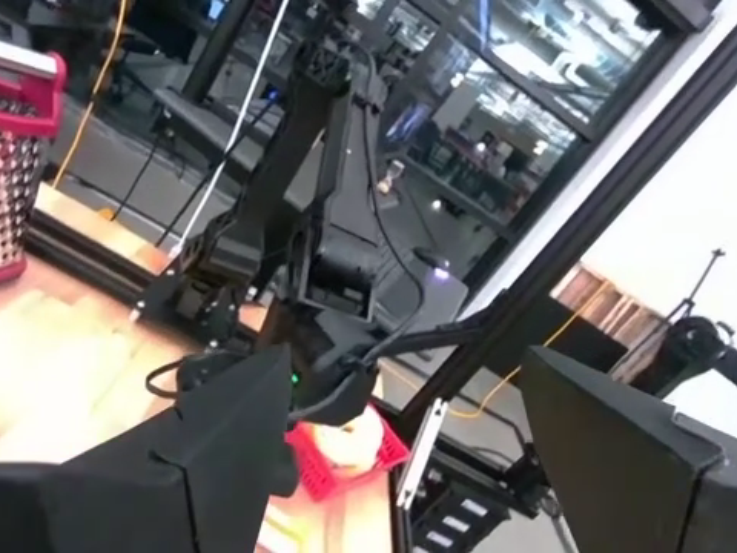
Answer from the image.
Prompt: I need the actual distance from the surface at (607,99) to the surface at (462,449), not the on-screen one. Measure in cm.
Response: about 321cm

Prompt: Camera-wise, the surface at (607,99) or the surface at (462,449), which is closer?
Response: the surface at (462,449)

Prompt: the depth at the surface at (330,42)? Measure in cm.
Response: about 53cm

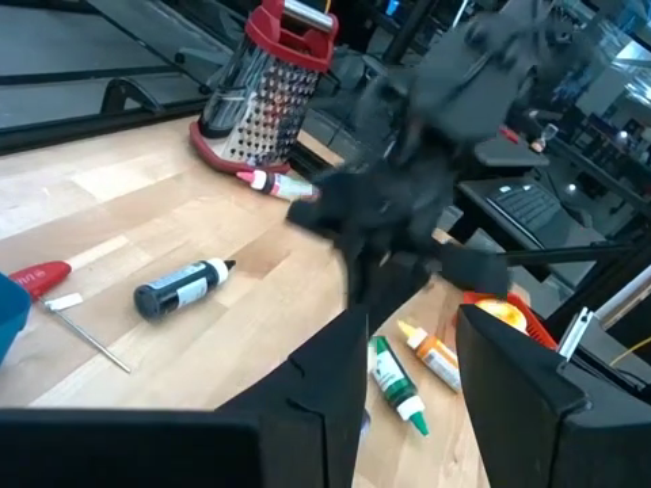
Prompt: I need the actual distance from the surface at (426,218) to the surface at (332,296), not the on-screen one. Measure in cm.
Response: about 29cm

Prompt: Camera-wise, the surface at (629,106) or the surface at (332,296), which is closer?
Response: the surface at (332,296)

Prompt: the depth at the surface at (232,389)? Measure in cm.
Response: about 41cm

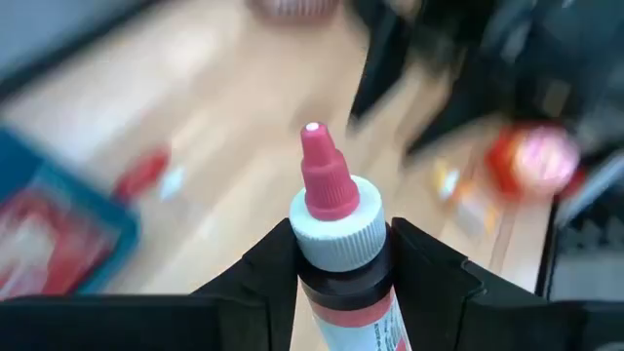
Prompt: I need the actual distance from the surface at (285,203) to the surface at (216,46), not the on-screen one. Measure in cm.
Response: about 26cm

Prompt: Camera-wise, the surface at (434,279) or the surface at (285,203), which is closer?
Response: the surface at (434,279)

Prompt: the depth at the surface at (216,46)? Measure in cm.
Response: about 47cm

